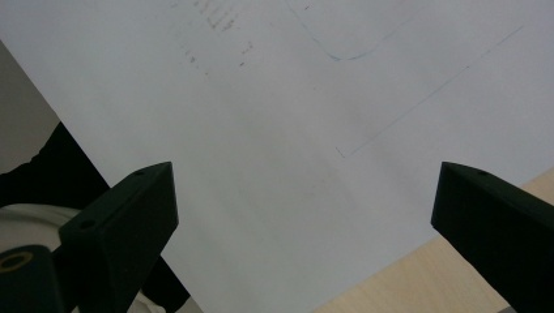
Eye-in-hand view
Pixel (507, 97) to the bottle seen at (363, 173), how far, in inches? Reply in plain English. I can't tell, because I don't see any bottle.
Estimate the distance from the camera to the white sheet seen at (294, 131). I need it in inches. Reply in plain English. Maybe 13.5 inches.
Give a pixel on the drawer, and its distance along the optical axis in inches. I can't see the drawer here.
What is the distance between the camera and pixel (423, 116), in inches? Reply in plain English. Roughly 12.5 inches from the viewpoint.
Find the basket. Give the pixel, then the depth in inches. I can't find the basket in this picture.
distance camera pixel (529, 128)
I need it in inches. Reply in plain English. 11.9 inches from the camera.
